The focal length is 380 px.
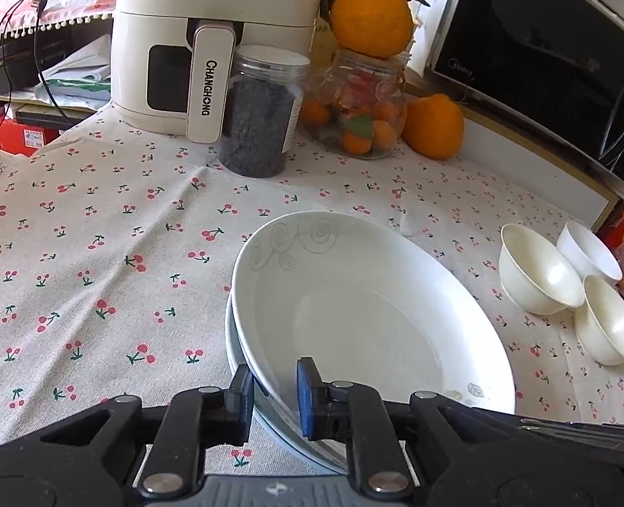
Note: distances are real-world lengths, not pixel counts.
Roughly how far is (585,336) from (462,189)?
258mm

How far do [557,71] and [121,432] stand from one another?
2.153ft

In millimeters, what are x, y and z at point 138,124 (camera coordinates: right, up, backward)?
(-194, 152, -388)

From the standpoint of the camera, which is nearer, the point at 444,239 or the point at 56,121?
the point at 444,239

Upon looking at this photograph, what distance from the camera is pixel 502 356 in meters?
0.205

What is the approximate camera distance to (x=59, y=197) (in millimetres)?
280

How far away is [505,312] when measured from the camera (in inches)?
12.77

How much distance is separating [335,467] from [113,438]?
92 mm

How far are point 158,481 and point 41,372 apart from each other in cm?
17.4

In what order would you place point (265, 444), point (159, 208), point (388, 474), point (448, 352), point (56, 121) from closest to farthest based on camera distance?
point (388, 474) < point (265, 444) < point (448, 352) < point (159, 208) < point (56, 121)

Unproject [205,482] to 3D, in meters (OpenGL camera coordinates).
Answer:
(-0.018, -0.040, -0.056)

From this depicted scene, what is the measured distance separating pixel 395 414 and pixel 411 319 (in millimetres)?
150

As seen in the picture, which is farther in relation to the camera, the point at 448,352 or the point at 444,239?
the point at 444,239

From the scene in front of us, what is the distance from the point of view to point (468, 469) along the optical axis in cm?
5.9

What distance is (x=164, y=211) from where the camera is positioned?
295 mm

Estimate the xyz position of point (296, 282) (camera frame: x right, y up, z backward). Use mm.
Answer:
(-9, -16, -208)

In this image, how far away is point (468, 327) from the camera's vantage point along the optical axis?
0.228 m

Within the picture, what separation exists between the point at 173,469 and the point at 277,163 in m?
0.340

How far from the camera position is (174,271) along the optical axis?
0.834ft

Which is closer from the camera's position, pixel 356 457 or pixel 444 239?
pixel 356 457

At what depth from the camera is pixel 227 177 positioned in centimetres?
34.9

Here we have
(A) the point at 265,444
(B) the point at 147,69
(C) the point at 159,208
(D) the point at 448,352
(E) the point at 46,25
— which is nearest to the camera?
(A) the point at 265,444

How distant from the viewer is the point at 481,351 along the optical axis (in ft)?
0.707
